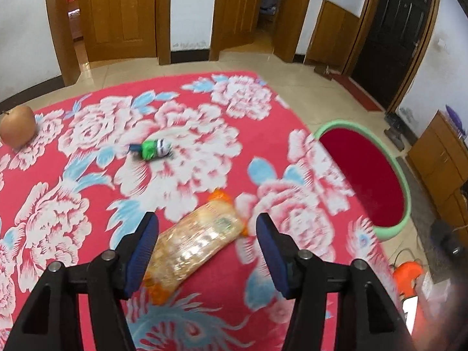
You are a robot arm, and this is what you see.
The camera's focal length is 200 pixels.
Prompt: Please say whether the small green wrapper is too wide for gripper fingers that open to 0.041 meters. Reply YES or NO.
Response: NO

Prompt: Must the small green wrapper go left or right to be in the horizontal centre of the picture?
Response: right

